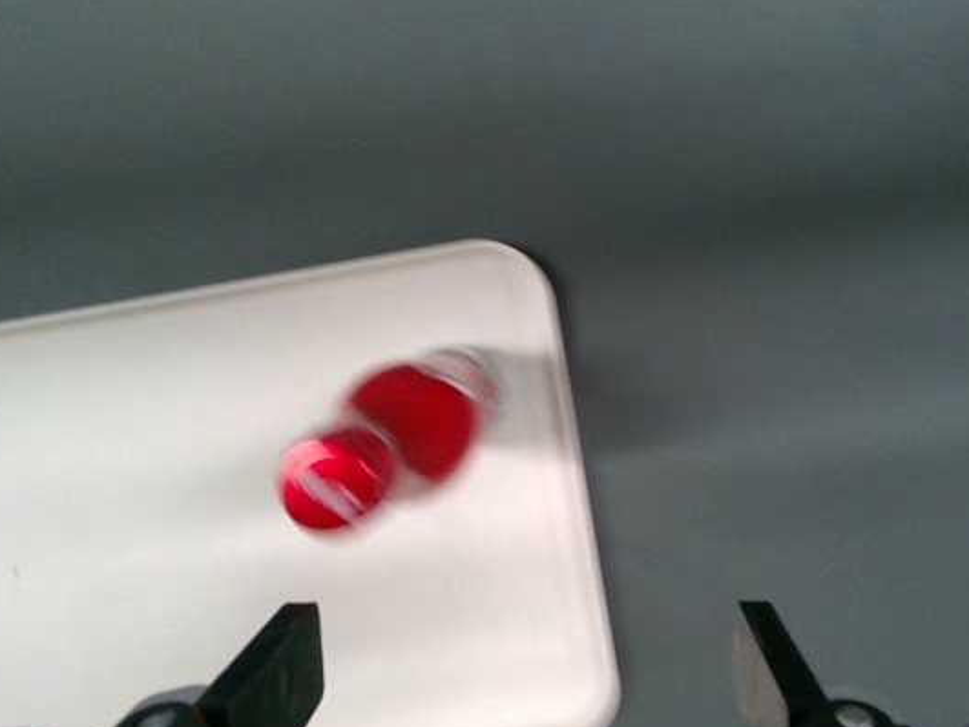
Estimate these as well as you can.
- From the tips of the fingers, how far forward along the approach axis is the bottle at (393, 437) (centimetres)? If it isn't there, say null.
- 8.3 cm
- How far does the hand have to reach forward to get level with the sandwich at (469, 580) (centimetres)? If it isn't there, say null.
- null
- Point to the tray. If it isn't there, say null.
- (137, 539)
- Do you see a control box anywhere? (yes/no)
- No
